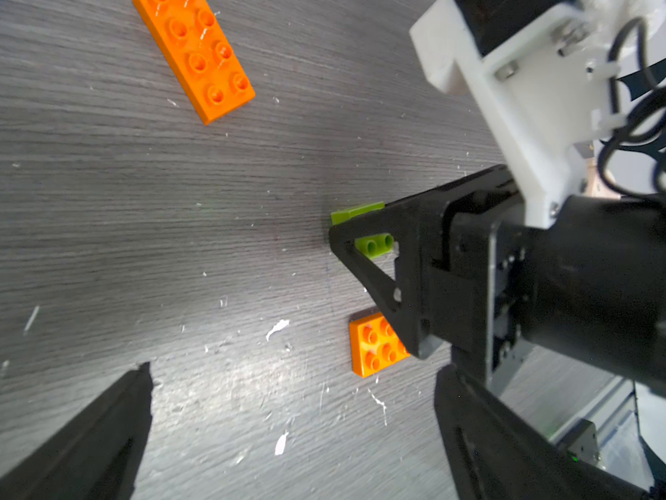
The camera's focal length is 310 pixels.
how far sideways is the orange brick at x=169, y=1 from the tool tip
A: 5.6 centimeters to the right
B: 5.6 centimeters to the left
B
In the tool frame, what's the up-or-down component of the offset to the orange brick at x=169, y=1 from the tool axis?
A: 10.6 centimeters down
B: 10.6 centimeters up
B
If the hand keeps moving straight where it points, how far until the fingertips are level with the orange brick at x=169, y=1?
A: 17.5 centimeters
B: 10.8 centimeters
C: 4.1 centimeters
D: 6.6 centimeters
B
